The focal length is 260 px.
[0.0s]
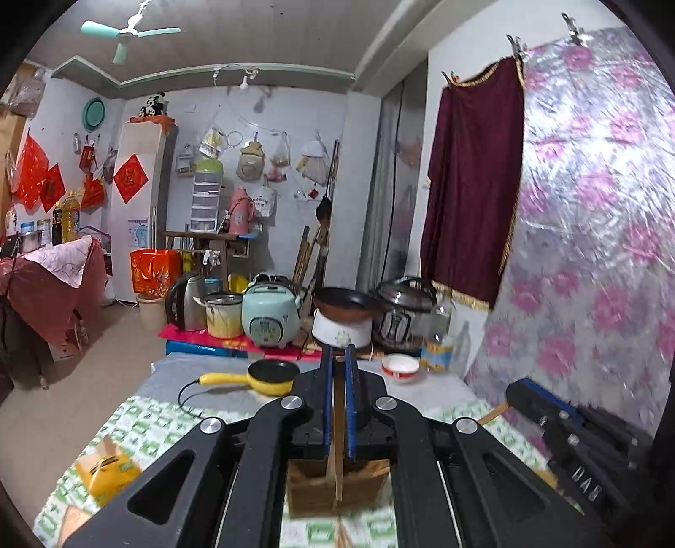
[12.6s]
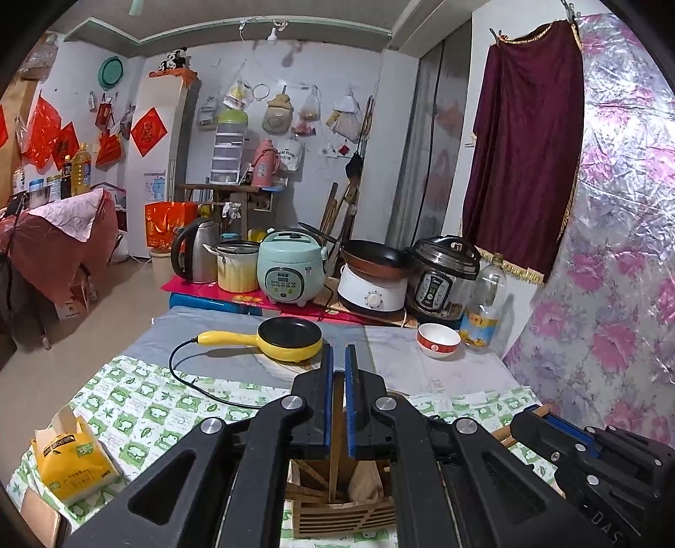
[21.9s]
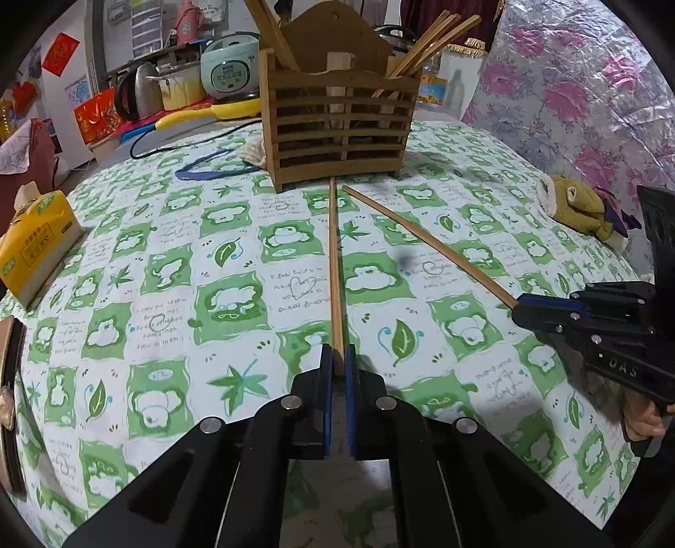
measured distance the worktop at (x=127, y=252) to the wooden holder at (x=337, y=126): 0.22 m.
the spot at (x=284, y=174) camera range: 0.22 m.
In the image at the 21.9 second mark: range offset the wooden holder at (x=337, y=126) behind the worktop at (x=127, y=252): 0.04 m.
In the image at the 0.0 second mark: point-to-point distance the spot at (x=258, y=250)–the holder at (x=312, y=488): 2.29 m.
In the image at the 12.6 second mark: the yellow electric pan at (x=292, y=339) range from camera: 0.56 m.
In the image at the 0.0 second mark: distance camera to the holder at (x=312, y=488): 0.27 m.
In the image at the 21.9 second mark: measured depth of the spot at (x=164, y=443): 0.09 m.
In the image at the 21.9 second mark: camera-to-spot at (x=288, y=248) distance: 0.18 m.
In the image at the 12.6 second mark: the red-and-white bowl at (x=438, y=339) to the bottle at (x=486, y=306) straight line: 0.18 m.
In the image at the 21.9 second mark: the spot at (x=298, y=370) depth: 0.13 m.
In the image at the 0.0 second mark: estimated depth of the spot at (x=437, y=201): 1.04 m.
